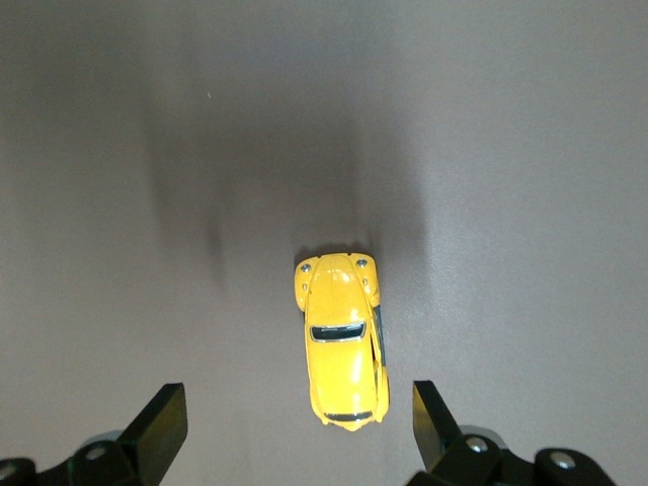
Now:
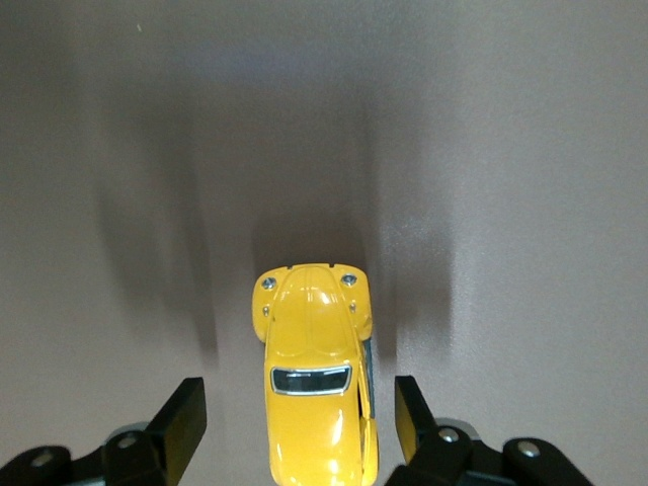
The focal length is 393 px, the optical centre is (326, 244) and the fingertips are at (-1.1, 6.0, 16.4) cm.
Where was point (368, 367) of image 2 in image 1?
[378, 327]
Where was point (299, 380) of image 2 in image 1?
[330, 333]
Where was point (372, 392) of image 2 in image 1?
[382, 345]
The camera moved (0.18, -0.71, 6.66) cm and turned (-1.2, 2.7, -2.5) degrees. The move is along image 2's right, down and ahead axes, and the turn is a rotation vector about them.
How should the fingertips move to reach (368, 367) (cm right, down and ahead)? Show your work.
In image 1: (378, 327)
Lens distortion: small
Without the rotation = (378, 327) rotated by (1.2, -2.7, 2.5) degrees = (356, 320)
Disparity in y = 320 - 367 = -47 px
Pixels from centre = 320 - 244 = 76 px
Depth = (focal length * move down - pixels from centre * move ahead) / disparity = (393 * (-0.71) - 76 * 6.66) / (-47) = (-279.03 - 506.16) / (-47) = -785.19 / (-47) = 16.7 cm
Right of the camera = (x - centre x) * depth / focal length = (368 - 326) * 16.7 / 393 = 1.8 cm
Down from the camera = (y - centre y) * depth / focal length = (367 - 244) * 16.7 / 393 = 5.2 cm
From the fingertips = (right, down, depth) - fingertips = (1.8, 5.2, 16.7) - (-1.1, 6.0, 16.4) = (2.9, -0.8, 0.3) cm
Is that point where the fingertips would close? maybe
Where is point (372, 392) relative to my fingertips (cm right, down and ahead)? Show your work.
In image 1: (382, 345)
Lens distortion: small
Without the rotation = (382, 345) rotated by (1.2, -2.7, 2.5) degrees = (359, 338)
Disparity in y = 338 - 392 = -54 px
Pixels from centre = 338 - 244 = 94 px
Depth = (focal length * move down - pixels from centre * move ahead) / disparity = (393 * (-0.71) - 94 * 6.66) / (-54) = (-279.03 - 626.04) / (-54) = -905.07 / (-54) = 16.8 cm
Right of the camera = (x - centre x) * depth / focal length = (372 - 326) * 16.8 / 393 = 2.0 cm
Down from the camera = (y - centre y) * depth / focal length = (392 - 244) * 16.8 / 393 = 6.3 cm
From the fingertips = (right, down, depth) - fingertips = (2.0, 6.3, 16.8) - (-1.1, 6.0, 16.4) = (3.1, 0.3, 0.4) cm
Is that point where the fingertips would close? maybe
